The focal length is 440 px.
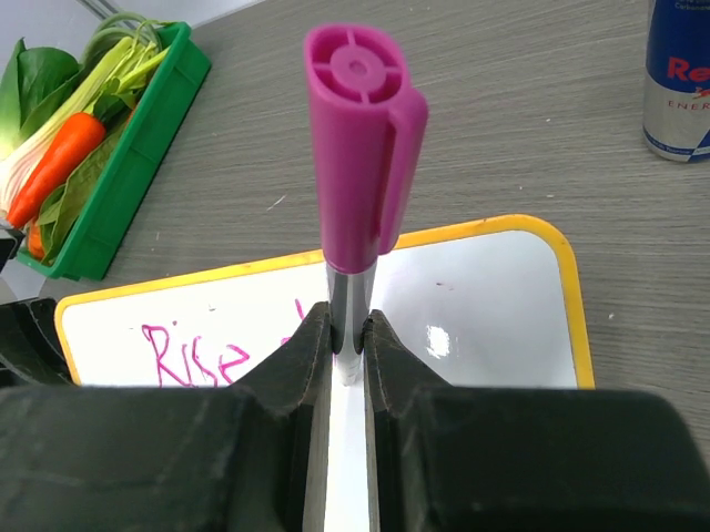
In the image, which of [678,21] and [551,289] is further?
[678,21]

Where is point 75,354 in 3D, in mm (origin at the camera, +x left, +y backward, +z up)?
(178, -272, -56)

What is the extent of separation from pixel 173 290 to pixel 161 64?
0.441 metres

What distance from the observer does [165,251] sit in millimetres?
505

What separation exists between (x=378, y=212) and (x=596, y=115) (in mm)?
304

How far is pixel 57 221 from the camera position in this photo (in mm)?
517

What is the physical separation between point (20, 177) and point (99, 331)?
399 millimetres

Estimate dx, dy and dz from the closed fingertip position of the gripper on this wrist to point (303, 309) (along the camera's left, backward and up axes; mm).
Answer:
(22, -51, -2)

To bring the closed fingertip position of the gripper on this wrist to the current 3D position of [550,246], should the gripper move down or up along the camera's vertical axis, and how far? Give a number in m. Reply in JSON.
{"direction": "up", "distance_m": 0.025}

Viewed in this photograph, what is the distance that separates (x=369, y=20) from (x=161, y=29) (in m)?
0.313

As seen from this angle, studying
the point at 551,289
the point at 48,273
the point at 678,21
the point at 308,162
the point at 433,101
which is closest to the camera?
the point at 551,289

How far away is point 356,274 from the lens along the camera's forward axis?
85 millimetres

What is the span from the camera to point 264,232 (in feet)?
1.411

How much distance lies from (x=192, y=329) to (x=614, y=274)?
24.8 centimetres

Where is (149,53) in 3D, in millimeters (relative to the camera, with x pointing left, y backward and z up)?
(280, -581, 286)

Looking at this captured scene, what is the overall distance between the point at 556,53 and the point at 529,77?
2.6 cm

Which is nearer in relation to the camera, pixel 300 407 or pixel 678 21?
pixel 300 407

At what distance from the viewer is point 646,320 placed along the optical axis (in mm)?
246

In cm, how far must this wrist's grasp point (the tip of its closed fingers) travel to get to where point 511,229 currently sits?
6.8

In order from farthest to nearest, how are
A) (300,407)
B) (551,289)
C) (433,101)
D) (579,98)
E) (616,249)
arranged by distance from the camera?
1. (433,101)
2. (579,98)
3. (616,249)
4. (551,289)
5. (300,407)

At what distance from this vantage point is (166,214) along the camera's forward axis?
53.0 centimetres

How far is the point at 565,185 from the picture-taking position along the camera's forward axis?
29.6cm

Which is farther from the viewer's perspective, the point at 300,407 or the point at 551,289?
the point at 551,289

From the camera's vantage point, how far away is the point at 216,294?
0.719 feet

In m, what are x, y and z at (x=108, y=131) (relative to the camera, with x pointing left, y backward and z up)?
(0.323, -0.559, 0.174)

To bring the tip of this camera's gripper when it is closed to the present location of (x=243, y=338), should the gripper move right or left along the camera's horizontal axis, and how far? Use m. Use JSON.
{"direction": "left", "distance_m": 0.054}

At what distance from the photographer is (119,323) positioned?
0.252m
